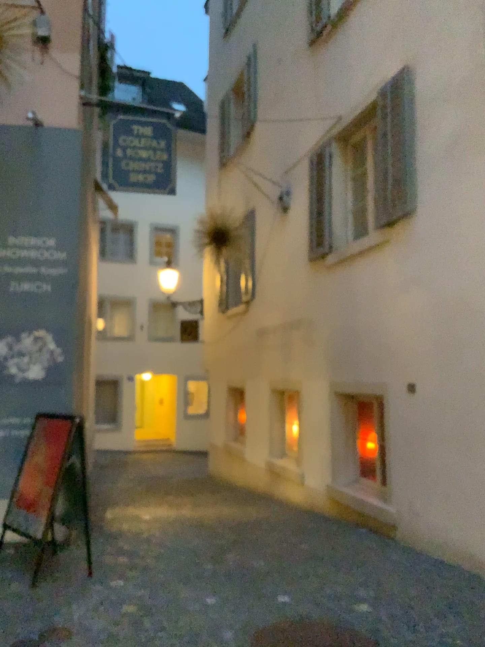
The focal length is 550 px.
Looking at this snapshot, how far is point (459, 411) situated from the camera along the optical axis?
4203 millimetres

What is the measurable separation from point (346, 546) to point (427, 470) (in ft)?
3.26

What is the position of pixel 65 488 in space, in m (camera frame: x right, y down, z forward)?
(-1.31, 1.28, 4.07)

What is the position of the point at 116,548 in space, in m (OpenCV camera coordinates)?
(-1.03, 1.90, 4.47)

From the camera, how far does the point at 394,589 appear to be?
3713 millimetres

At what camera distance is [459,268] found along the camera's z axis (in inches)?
166

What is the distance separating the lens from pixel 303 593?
145 inches

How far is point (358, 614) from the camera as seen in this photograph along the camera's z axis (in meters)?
3.35

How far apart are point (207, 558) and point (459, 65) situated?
14.4 feet

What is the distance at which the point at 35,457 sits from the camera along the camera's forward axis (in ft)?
13.0

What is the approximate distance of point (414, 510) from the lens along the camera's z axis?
4.70 m

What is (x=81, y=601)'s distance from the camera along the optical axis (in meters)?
3.38

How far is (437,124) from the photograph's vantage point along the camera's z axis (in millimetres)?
4602

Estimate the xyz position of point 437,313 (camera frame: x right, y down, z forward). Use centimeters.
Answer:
(161, -3, 448)

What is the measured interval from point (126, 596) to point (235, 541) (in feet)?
5.06
